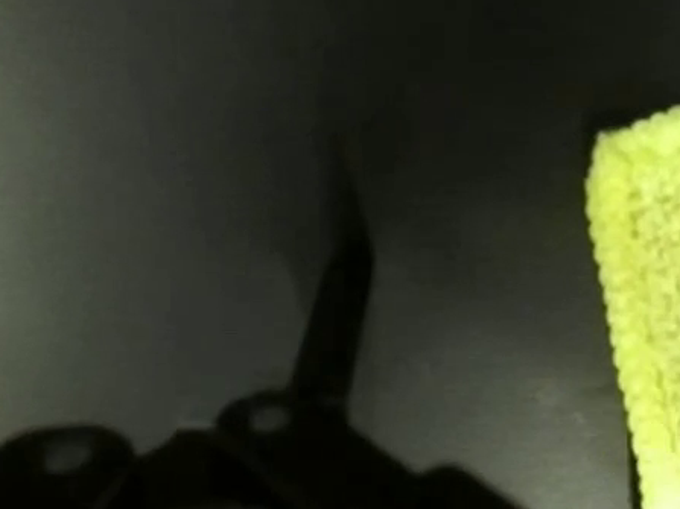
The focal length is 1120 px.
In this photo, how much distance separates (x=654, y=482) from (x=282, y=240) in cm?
6.5

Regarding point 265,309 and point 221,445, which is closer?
point 221,445

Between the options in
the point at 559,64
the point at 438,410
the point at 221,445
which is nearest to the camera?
the point at 221,445

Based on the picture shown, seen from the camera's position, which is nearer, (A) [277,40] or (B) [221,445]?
(B) [221,445]

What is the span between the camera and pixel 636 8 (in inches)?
5.44

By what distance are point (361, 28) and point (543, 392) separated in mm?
60

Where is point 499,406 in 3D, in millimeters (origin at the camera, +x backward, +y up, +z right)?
(-164, -22, 24)

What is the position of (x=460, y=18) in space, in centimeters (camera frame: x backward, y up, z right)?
(-14.1, 3.0, 1.5)

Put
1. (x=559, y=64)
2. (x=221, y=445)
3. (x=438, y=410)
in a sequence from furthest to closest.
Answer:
(x=438, y=410) → (x=559, y=64) → (x=221, y=445)

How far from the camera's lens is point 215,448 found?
0.381 feet

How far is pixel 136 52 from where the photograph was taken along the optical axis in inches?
5.77

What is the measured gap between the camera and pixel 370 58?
0.472ft

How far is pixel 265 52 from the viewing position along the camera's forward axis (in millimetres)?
145

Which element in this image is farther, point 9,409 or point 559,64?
point 9,409

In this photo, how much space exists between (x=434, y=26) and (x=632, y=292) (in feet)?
0.151

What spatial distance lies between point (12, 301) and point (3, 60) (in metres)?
0.035

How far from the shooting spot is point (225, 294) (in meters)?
0.160

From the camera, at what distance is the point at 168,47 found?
0.146m

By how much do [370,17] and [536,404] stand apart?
2.45 inches

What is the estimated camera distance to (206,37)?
5.70 inches

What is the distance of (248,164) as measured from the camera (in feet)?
0.497

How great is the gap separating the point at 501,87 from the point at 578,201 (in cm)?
2.0

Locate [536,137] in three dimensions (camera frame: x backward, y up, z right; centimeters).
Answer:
(-14.6, 1.6, 2.6)
